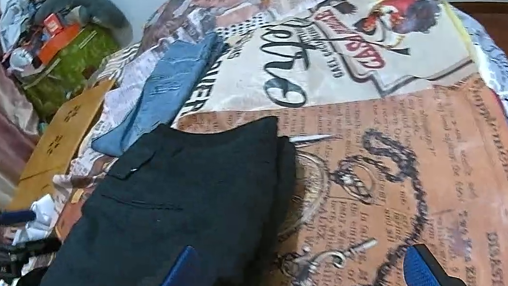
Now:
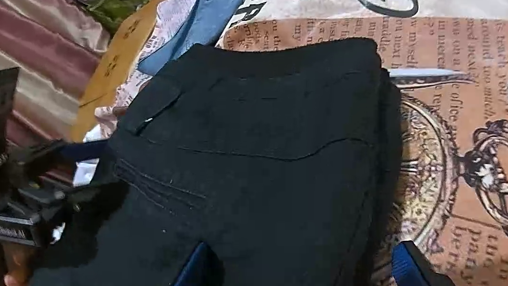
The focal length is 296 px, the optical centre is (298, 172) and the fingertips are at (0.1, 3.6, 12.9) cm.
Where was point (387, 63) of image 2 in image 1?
[287, 134]
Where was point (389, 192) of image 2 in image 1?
[293, 188]
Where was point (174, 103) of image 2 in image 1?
[149, 160]
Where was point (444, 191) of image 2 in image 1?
[323, 188]
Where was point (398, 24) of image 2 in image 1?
[294, 112]
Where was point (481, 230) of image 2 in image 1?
[346, 201]
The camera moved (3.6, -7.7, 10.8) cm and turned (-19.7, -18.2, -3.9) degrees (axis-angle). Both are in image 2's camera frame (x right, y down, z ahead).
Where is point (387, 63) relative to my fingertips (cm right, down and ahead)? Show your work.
Match in image 1: (287, 134)
Lens distortion: too large to triangulate
Depth ~ 19.4 cm
Right of the camera ~ 6.4 cm
Down from the camera ~ -7.7 cm
Offset = (right, down, depth) - fingertips = (6.4, -7.7, 19.4) - (0.1, 3.6, 12.9) = (6.3, -11.3, 6.5) cm
Between the fingers? no
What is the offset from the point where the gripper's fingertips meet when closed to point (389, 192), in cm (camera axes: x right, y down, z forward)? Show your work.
Match in image 1: (293, 188)
Lens distortion: small
With the camera's turn undone = (293, 188) rotated by (19.7, 18.2, 3.9) degrees = (395, 84)
Parallax in y = 84 - 192 = -108 px
Pixels from centre = 84 - 172 = -88 px
Depth = (focal length * move down - pixels from centre * move ahead) / parallax = (296 * (-7.7) - (-88) * 10.8) / (-108) = (-2279.2 - (-950.4)) / (-108) = -1328.8 / (-108) = 12.3 cm
Right of the camera = (x - centre x) * depth / focal length = (389 - 298) * 12.3 / 296 = 3.8 cm
Down from the camera = (y - centre y) * depth / focal length = (192 - 172) * 12.3 / 296 = 0.8 cm
Offset = (right, down, depth) - fingertips = (3.8, 0.8, 12.3) - (0.1, 3.6, 12.9) = (3.7, -2.8, -0.6) cm
Between the fingers? no
